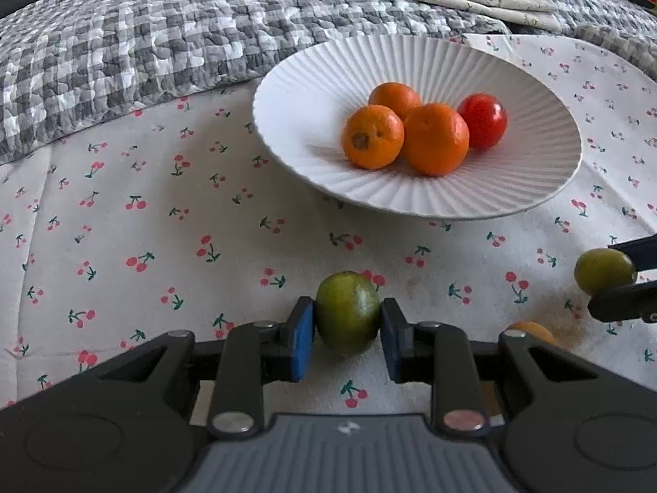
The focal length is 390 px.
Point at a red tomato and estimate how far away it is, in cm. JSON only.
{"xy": [486, 117], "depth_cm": 22.9}
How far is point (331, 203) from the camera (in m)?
0.222
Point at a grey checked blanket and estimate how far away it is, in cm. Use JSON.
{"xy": [90, 53], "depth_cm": 27.1}
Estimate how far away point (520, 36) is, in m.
0.374
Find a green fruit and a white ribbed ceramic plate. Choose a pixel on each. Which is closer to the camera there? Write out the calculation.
Green fruit: at (345, 301), depth: about 14.3 cm
White ribbed ceramic plate: at (304, 101), depth: about 25.4 cm
Depths: 14.3 < 25.4
Closer: green fruit
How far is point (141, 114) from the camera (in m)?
0.282
